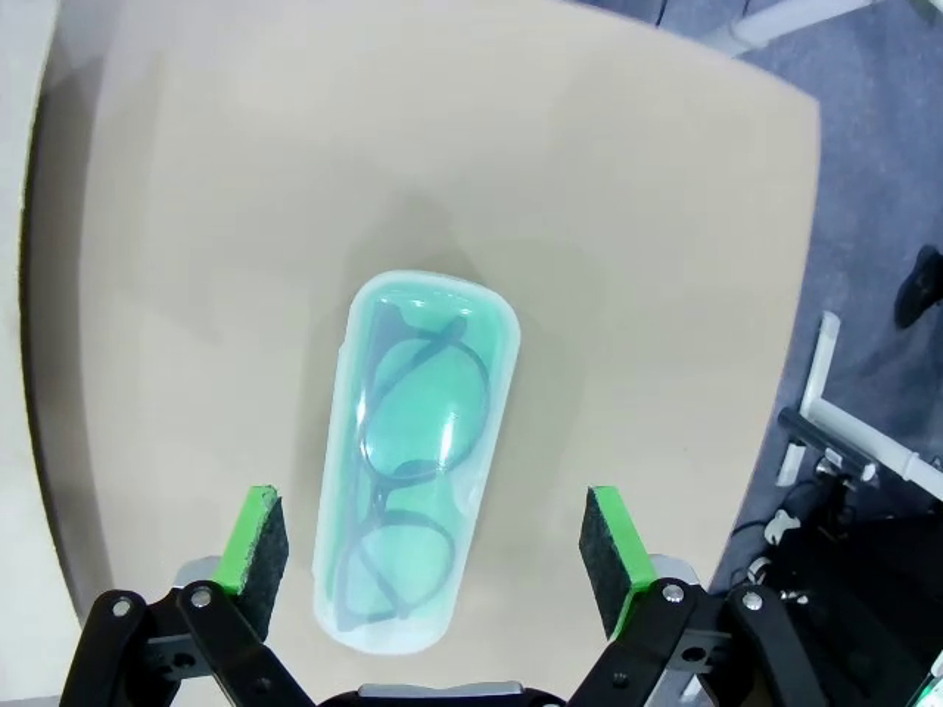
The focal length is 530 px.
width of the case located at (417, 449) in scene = 2.5 inches
